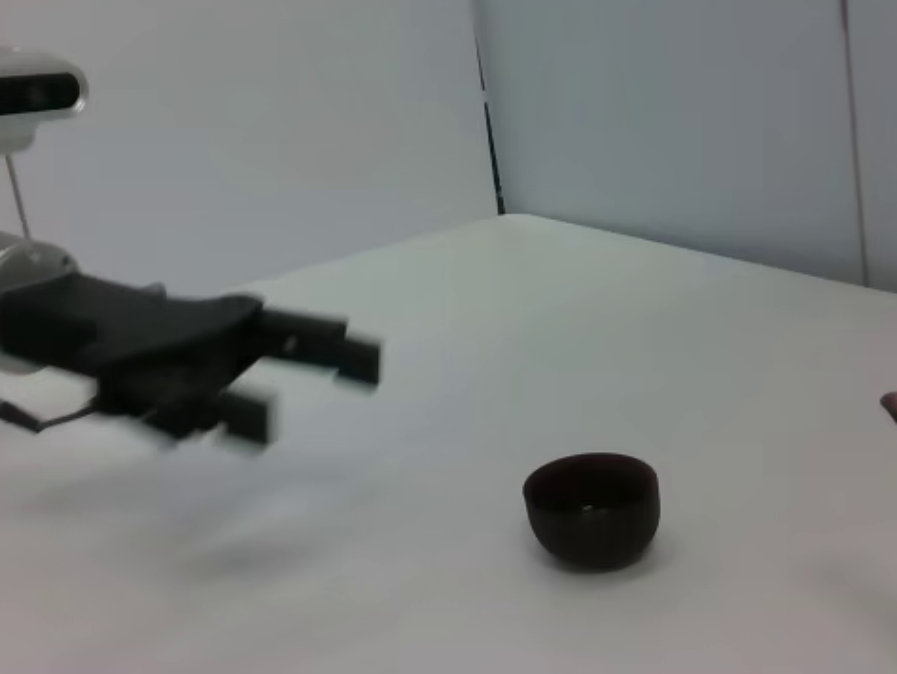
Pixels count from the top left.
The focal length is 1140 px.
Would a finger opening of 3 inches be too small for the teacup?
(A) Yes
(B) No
B
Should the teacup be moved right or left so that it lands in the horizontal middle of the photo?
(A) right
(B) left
B
